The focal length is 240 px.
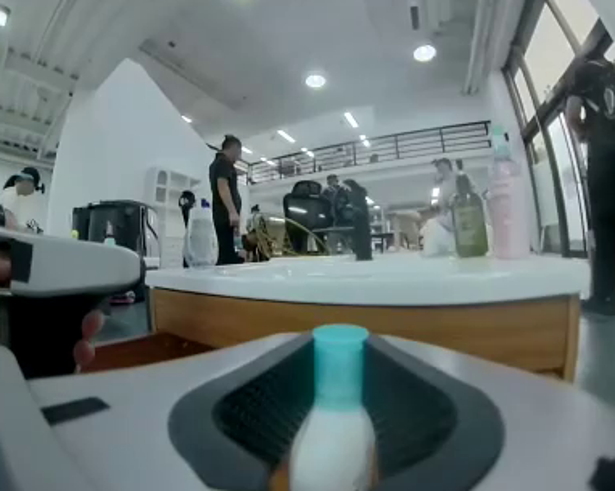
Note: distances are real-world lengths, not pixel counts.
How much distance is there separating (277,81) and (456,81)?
512.7 cm

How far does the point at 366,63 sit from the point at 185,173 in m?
5.16

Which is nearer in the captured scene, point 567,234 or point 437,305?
point 437,305

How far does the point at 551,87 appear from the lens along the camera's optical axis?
2129 mm

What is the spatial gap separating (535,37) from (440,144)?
11.325ft

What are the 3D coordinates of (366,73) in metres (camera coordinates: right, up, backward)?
(1.502, 4.721, -5.490)

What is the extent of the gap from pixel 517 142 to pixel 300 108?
6233 millimetres

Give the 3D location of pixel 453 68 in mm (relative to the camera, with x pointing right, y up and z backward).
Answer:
(3707, 4606, -4571)

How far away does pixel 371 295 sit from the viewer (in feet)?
0.71

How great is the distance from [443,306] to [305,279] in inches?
5.42

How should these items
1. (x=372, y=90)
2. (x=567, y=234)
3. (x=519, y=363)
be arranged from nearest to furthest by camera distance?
(x=519, y=363) → (x=567, y=234) → (x=372, y=90)

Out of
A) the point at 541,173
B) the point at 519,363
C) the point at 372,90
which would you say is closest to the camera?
the point at 519,363

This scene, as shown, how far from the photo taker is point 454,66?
14.754 ft

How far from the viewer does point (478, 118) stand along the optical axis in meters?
4.82

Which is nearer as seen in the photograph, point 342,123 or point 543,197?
point 543,197

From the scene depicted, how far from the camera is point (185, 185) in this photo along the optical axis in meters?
4.10

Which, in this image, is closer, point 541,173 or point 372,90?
point 541,173

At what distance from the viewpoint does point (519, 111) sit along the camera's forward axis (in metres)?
3.44

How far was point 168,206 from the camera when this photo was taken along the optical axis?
3.69 metres

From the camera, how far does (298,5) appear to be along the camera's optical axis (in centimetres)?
355.7

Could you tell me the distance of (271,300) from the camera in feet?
0.90

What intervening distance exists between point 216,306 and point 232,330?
0.04m

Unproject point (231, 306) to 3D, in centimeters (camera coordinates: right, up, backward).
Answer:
(-9.6, -7.7, -30.1)
